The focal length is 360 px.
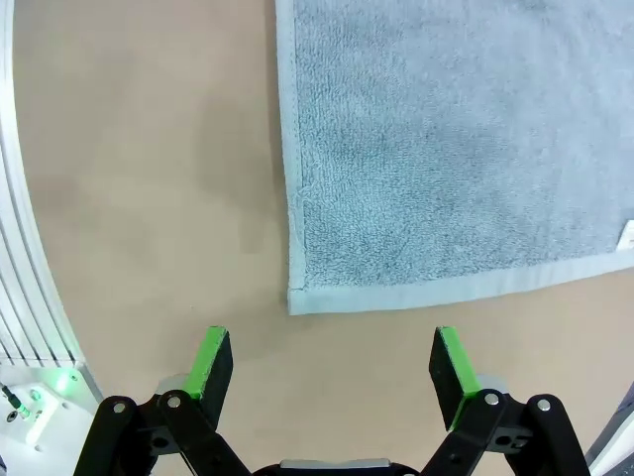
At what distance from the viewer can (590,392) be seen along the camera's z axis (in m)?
0.30

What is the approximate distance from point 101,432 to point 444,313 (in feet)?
0.63

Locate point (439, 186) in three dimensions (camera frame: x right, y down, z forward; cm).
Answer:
(6.2, -3.1, 17.7)

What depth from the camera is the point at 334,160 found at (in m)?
0.17

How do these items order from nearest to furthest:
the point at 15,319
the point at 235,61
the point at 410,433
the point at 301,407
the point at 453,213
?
the point at 235,61, the point at 453,213, the point at 301,407, the point at 410,433, the point at 15,319

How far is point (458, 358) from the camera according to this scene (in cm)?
11.1

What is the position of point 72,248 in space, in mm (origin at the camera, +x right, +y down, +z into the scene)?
(-132, 1, 162)

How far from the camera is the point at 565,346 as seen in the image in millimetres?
252

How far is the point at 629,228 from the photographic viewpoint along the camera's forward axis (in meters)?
0.21

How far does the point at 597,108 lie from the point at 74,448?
0.61m

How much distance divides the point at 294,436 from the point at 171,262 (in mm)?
159

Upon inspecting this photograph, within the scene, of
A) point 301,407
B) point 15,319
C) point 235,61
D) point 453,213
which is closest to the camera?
point 235,61

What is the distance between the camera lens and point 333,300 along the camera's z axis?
195 mm

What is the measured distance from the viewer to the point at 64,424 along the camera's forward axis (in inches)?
12.86

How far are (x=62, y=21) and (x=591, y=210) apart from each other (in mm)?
335

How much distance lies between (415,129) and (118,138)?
0.14 metres

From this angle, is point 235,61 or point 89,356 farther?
point 89,356

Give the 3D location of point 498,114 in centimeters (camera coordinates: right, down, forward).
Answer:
(9.5, -7.0, 16.5)

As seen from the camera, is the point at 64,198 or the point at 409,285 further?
the point at 409,285

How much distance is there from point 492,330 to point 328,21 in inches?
8.44

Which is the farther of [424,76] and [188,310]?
[188,310]

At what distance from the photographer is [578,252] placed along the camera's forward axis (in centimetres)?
21.1

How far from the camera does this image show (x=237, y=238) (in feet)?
0.57
